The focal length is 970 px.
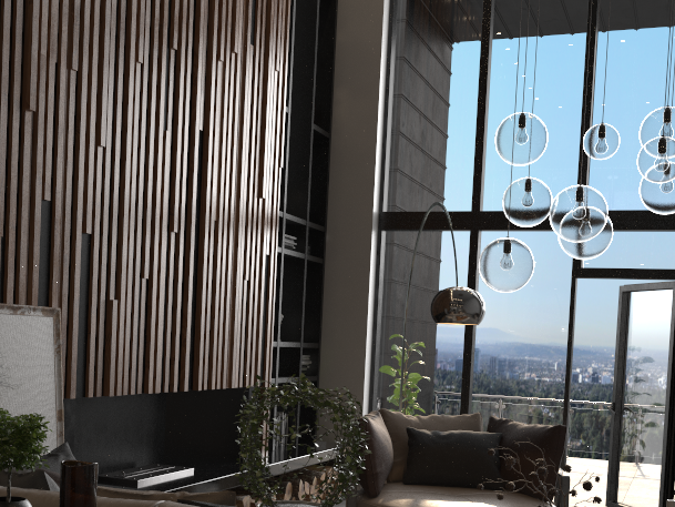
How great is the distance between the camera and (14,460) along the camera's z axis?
9.24 feet

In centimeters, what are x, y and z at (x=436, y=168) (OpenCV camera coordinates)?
(85, -73, 872)

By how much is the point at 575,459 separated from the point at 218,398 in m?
6.95

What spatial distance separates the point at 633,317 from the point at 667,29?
234 cm

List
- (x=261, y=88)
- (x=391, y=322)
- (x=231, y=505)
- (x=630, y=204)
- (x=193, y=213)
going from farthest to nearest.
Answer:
(x=391, y=322)
(x=630, y=204)
(x=261, y=88)
(x=193, y=213)
(x=231, y=505)

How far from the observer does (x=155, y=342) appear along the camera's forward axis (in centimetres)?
557

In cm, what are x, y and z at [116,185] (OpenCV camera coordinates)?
(-117, -36, 519)

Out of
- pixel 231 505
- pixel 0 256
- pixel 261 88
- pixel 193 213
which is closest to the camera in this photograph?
pixel 231 505

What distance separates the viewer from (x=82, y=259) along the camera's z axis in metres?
4.91

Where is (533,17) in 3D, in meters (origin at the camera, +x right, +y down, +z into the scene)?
(1.63, -1.95, 8.57)

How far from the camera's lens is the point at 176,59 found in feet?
19.2

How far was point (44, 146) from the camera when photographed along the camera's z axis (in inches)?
182

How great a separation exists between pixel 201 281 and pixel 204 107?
1.08 m

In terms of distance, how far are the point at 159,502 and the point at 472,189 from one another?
19.3ft

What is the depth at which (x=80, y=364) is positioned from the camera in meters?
4.88

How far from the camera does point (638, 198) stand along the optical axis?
813cm

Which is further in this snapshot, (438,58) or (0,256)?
(438,58)

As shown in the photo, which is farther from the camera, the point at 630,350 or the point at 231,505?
the point at 630,350

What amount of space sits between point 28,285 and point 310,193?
4482 mm

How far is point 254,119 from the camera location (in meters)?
6.84

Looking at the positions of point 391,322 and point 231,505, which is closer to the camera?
point 231,505

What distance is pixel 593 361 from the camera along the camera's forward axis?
24986mm

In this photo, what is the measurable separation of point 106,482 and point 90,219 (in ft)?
5.40
